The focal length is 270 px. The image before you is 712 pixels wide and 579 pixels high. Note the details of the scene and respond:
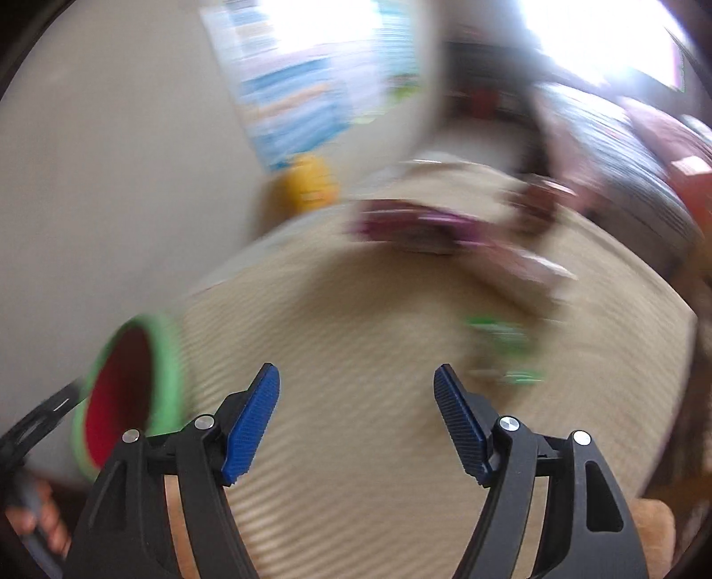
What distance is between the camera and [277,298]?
296 mm

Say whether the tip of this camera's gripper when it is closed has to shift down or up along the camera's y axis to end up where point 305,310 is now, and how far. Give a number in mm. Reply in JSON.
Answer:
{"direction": "up", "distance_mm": 26}

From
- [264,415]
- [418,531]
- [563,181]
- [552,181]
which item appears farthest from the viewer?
[563,181]

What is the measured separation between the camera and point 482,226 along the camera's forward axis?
270 mm

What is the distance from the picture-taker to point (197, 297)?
332 millimetres

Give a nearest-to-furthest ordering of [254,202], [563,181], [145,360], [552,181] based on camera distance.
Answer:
[552,181], [145,360], [563,181], [254,202]

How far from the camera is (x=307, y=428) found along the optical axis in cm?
20.0

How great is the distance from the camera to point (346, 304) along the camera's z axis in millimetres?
270

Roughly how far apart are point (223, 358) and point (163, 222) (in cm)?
39.4

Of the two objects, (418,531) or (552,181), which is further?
(552,181)

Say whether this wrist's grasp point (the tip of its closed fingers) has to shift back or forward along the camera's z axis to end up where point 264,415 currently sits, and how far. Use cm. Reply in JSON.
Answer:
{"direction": "back", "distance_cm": 3.7}

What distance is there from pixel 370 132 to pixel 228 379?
3.512 feet

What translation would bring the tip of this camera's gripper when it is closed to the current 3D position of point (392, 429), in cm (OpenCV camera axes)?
(2.6, 6.0, 5.9)

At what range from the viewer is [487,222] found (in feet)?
0.992

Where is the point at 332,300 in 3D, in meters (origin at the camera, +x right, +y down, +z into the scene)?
(-0.024, 0.001, 0.277)

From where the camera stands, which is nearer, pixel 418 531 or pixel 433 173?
pixel 418 531

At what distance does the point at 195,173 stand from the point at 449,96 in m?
2.088

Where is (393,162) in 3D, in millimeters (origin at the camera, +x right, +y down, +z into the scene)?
(181, -670, 1206)

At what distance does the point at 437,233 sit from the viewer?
256 millimetres

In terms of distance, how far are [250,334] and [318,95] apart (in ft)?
2.585

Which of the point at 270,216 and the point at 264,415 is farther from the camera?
the point at 270,216

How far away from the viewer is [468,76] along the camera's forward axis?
1551 millimetres

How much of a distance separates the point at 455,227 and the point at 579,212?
0.326m

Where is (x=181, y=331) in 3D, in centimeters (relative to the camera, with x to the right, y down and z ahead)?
(-22.3, 3.9, 29.8)

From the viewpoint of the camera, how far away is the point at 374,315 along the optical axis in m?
0.255

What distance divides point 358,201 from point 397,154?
1033 millimetres

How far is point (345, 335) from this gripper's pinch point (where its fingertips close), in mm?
120
